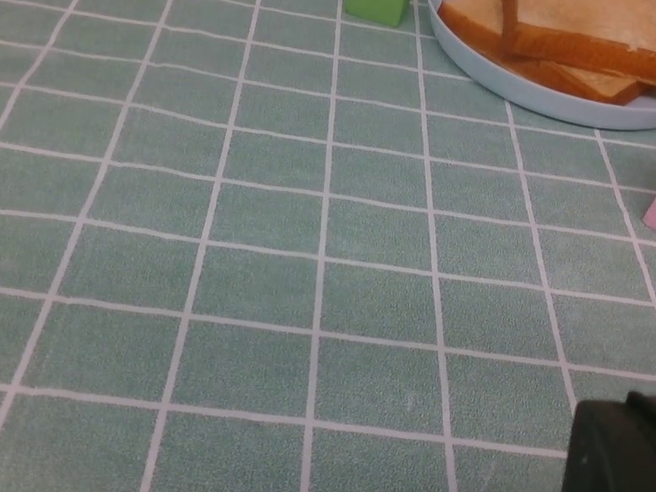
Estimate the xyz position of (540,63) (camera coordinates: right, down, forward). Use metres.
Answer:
(0.112, -0.096, 0.403)

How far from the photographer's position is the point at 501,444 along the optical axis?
0.248m

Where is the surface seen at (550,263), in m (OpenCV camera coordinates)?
(0.093, 0.007, 0.319)

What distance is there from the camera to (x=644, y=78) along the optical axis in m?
0.398

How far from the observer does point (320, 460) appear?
0.233m

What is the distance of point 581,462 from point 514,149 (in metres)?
0.284

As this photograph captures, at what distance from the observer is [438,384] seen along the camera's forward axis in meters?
0.262

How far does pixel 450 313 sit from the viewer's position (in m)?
0.288

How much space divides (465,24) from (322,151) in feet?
0.460

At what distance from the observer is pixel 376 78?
1.323 feet

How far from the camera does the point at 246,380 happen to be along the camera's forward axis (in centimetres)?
25.0

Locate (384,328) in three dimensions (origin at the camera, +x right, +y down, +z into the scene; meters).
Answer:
(0.021, 0.030, 0.277)

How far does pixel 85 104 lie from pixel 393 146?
0.466 feet

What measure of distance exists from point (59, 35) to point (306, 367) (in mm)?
229

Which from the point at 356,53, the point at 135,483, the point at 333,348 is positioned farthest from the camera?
the point at 356,53

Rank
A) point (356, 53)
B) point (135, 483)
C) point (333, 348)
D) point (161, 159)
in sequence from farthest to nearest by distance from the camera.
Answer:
point (356, 53) → point (161, 159) → point (333, 348) → point (135, 483)

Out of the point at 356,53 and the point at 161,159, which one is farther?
the point at 356,53

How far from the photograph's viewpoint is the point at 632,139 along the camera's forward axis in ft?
1.314

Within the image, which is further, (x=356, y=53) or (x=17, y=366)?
(x=356, y=53)

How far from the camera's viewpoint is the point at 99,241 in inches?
11.22

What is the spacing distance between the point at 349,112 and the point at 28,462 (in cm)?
22.5

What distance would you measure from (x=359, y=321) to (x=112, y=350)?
87 mm
